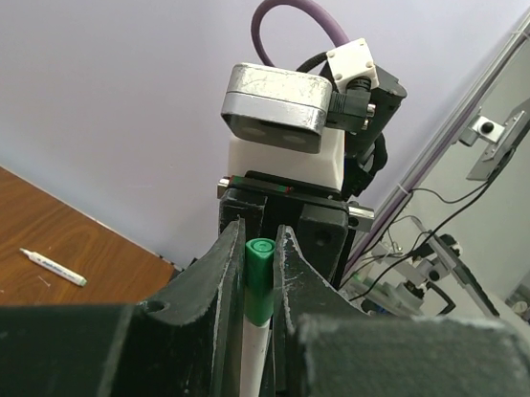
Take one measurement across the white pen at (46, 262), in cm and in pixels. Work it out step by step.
Physical span ~ 11.4 cm
Edges: (20, 249), (85, 283)
Span in the image = sqrt((85 - 20)**2 + (283 - 249)**2) = 73 px
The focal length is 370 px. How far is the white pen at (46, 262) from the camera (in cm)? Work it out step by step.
Distance from the camera = focal length * physical span / span in the image = 370 * 11.4 / 73 = 57.8 cm
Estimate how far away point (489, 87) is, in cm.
75.0
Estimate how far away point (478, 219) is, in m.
2.495
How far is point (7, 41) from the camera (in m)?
0.745
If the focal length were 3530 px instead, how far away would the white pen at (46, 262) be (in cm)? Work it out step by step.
Distance from the camera = focal length * physical span / span in the image = 3530 * 11.4 / 73 = 551.3 cm
